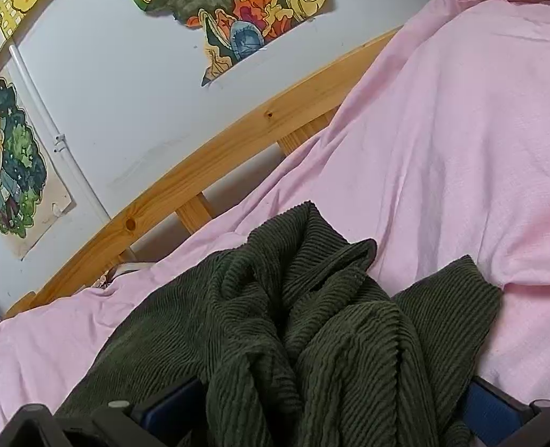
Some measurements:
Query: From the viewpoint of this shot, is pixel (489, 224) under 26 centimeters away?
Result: yes
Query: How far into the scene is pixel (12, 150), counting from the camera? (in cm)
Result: 72.2 centimeters
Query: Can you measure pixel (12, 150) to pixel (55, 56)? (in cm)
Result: 22.7 centimeters
